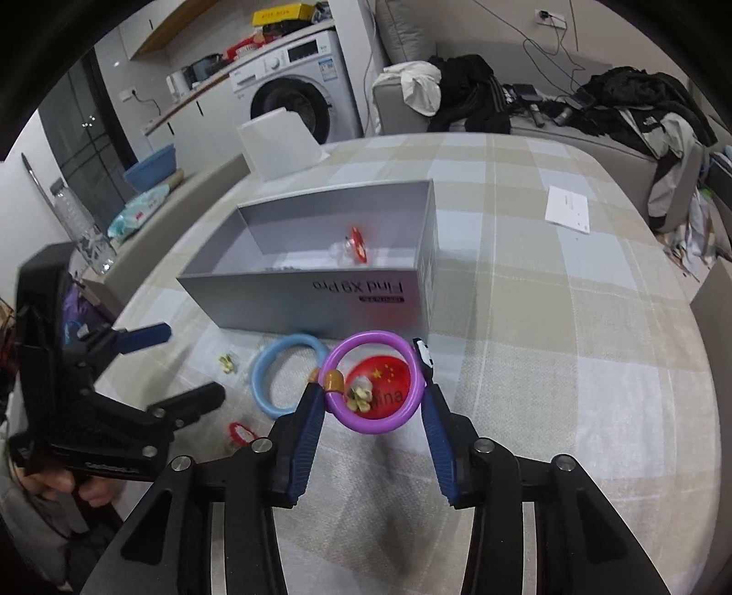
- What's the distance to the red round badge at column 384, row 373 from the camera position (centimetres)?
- The depth is 15.4 centimetres.
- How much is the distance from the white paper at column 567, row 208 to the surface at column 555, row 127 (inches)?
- I get 32.7 inches.
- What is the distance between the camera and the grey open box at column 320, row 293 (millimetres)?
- The camera is 150 millimetres from the grey open box at column 320, row 293.
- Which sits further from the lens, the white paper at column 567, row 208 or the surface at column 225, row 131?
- The surface at column 225, row 131 is the farther one.
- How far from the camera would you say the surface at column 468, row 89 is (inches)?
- 29.9 inches from the camera.
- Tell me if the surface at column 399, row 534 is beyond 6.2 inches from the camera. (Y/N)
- N
